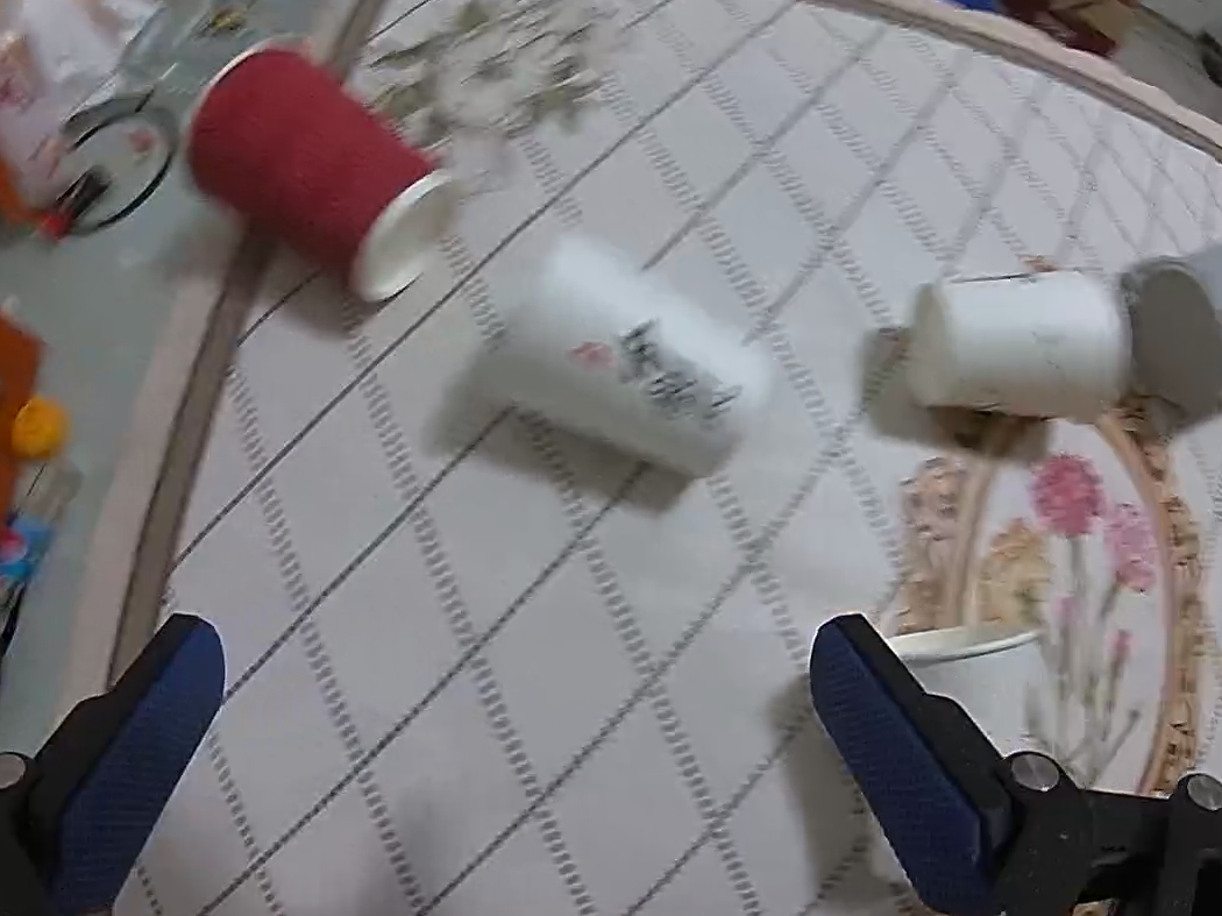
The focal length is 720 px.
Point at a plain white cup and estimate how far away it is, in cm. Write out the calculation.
Pixel: (601, 348)
Edges: (520, 304), (741, 436)
Size in the image = √((741 - 520)² + (436 - 304)²) = 257 px
Physical size ≈ 9.1 cm
Depth = focal length · physical size / size in the image = 720 · 9.1 / 257 = 25.5 cm
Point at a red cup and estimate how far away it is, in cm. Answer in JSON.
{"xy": [277, 143], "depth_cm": 27.6}
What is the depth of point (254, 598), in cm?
27.6
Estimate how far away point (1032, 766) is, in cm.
6.4
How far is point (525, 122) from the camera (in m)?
0.361
